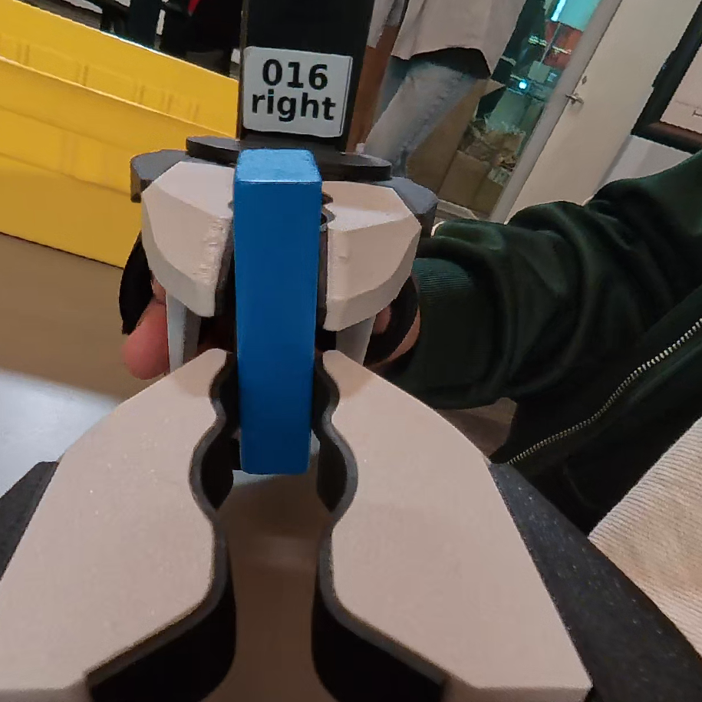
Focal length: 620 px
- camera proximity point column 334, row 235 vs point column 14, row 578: point column 14, row 578
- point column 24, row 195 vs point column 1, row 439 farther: point column 24, row 195
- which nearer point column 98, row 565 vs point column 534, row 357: point column 98, row 565
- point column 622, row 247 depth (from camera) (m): 0.39
